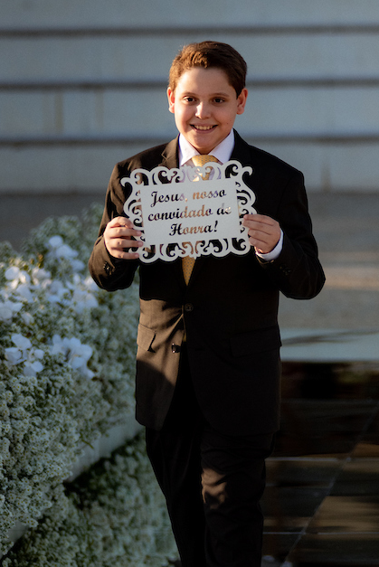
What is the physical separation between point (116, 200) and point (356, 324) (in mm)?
11330

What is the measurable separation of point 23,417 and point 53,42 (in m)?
25.6

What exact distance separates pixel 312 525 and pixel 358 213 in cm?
1968

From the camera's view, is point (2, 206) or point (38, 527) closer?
point (38, 527)

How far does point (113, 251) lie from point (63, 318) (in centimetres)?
364

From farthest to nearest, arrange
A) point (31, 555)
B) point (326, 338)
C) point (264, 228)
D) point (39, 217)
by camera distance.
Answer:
point (39, 217)
point (326, 338)
point (31, 555)
point (264, 228)

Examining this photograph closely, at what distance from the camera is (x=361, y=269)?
2216cm

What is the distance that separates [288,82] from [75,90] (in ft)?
8.66

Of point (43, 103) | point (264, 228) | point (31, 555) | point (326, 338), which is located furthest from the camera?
point (43, 103)

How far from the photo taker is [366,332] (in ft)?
58.6

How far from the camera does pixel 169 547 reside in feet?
31.8

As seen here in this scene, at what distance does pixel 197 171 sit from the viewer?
683 cm

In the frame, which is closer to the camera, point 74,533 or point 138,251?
point 138,251

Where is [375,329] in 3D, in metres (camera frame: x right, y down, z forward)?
(1.21, 0.30, 18.05)

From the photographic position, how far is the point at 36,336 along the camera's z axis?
10031 mm

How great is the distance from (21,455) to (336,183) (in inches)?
1010

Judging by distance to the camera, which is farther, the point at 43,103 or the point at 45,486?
the point at 43,103

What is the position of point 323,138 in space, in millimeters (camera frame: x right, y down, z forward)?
(1654, -1789, 34226)

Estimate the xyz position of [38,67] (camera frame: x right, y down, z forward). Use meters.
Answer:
(-1.87, -2.68, 34.29)

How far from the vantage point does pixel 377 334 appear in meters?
17.8

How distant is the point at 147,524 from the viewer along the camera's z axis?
1025 cm

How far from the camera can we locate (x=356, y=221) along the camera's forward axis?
28253 millimetres

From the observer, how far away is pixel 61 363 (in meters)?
10.0
